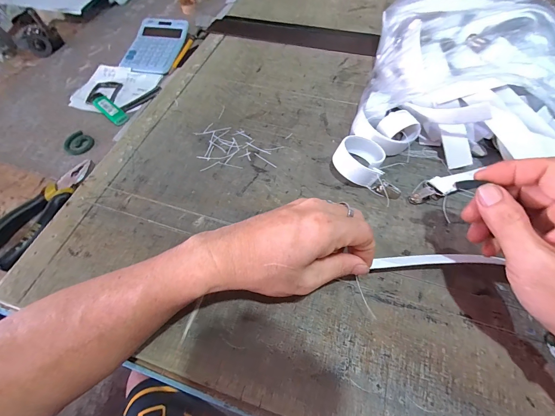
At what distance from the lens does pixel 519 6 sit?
32.7 cm

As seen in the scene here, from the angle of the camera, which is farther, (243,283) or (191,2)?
(191,2)

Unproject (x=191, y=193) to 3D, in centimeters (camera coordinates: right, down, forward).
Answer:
(-10.4, -1.7, 33.3)

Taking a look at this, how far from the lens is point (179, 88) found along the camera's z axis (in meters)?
0.438

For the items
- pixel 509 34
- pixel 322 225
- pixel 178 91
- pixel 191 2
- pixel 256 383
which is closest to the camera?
pixel 322 225

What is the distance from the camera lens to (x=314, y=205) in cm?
21.5

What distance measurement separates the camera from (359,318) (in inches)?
9.98

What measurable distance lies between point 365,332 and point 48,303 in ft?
0.854

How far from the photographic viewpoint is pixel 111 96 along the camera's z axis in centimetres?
46.0

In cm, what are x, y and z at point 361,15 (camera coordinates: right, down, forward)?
(16.3, -37.3, 53.5)

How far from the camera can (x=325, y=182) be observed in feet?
1.096

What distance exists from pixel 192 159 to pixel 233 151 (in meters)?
0.055

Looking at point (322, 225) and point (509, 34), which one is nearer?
point (322, 225)

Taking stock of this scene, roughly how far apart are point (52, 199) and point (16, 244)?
0.063 m

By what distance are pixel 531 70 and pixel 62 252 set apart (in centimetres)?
53.2

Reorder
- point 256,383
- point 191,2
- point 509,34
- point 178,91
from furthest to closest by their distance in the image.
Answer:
1. point 191,2
2. point 178,91
3. point 509,34
4. point 256,383

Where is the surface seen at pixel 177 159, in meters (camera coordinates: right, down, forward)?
(-0.131, -0.064, 0.363)

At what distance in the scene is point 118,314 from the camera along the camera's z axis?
0.202 metres

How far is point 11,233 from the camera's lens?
1.090 feet

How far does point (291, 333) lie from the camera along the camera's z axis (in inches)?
9.81

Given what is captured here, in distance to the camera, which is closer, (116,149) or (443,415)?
(443,415)

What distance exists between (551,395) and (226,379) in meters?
0.262

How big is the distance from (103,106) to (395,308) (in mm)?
494
